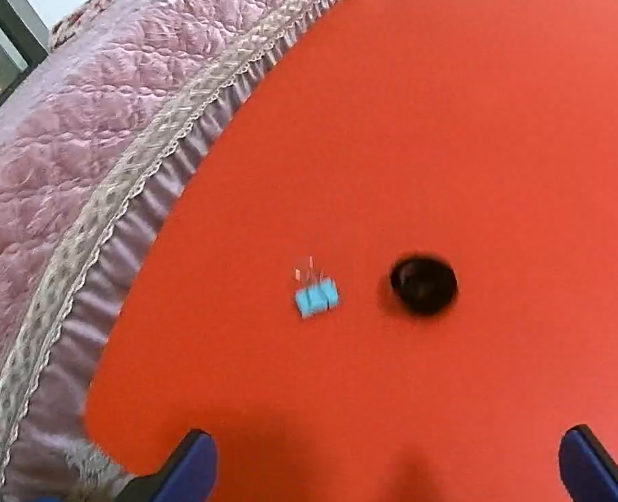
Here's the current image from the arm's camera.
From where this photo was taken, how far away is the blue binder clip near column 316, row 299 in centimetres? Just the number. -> 26.4
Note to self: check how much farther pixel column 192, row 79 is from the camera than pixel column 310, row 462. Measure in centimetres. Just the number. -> 22.2
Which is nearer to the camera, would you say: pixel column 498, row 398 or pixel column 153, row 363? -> pixel column 498, row 398
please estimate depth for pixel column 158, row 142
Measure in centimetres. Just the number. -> 42.3
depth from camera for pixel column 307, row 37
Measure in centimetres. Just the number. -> 54.1
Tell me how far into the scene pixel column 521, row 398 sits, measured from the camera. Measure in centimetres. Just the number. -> 18.6
